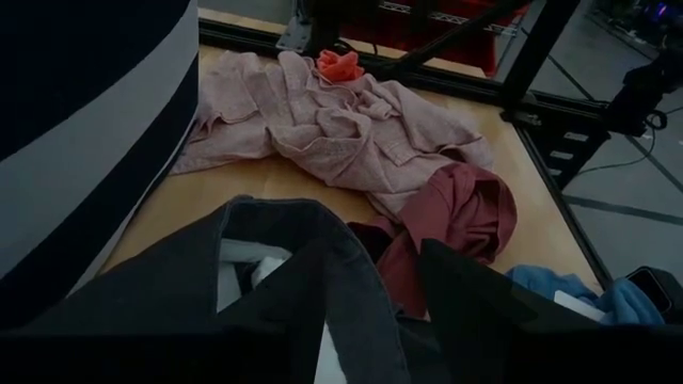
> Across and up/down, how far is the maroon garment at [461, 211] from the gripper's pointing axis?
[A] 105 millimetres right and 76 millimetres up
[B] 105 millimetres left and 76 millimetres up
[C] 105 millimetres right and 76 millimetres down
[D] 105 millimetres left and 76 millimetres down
C
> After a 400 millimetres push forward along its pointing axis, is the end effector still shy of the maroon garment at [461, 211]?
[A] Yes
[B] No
B
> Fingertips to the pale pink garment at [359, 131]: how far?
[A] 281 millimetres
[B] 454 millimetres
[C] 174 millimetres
A
